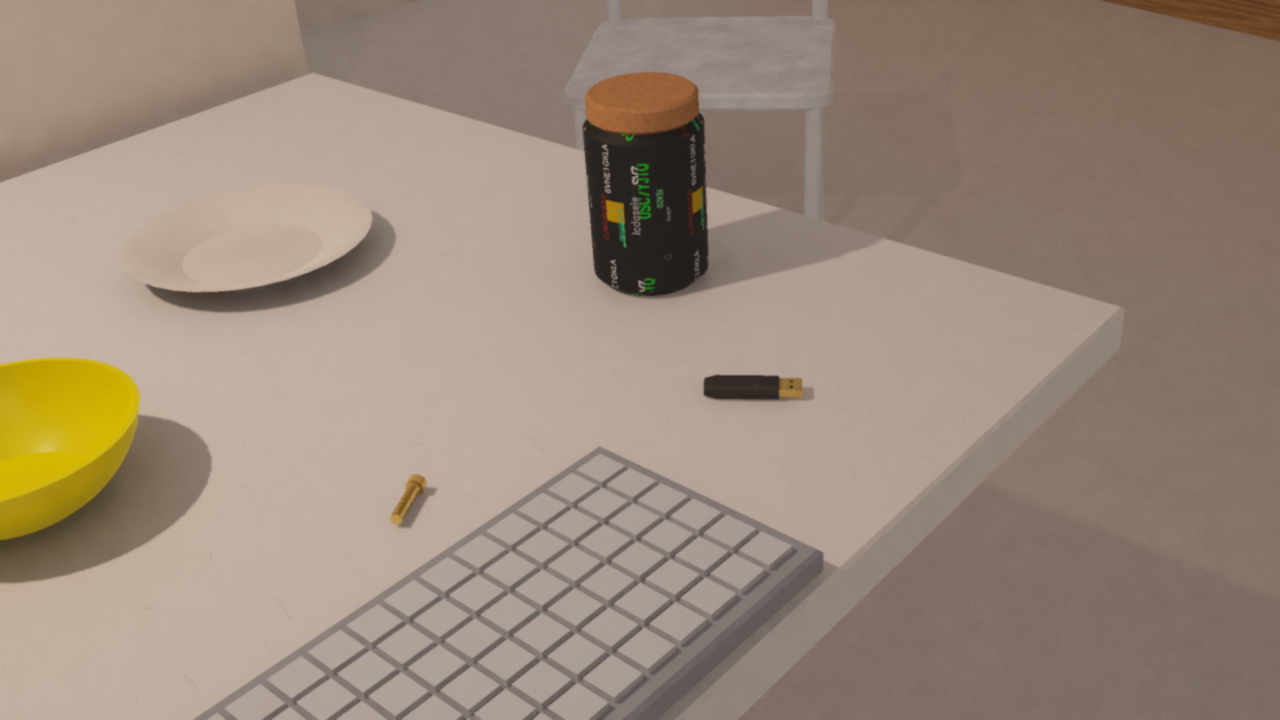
**Question:** The jar near (646,182) and the surface at (970,707): which of them is farther from the lens?
**Answer:** The surface at (970,707)

**Question:** Estimate the distance from the camera to the plug near (751,387).
**Answer:** 68.2 cm

**Question:** how far apart the bolt near (408,497) and the jar near (646,182)
**Answer:** 23.5 cm

**Question:** How far is the surface at (970,707) away from the plug near (751,387)?
**Answer:** 104.5 cm

**Question:** Tell me the distance between the camera and the bolt near (408,497).
**Answer:** 61.9 cm

**Question:** Which has more distance from the camera: the surface at (991,598) or the surface at (112,451)?
**Answer:** The surface at (991,598)

**Question:** what is distance of the surface at (10,134) to the camera
**Answer:** 102.2 cm

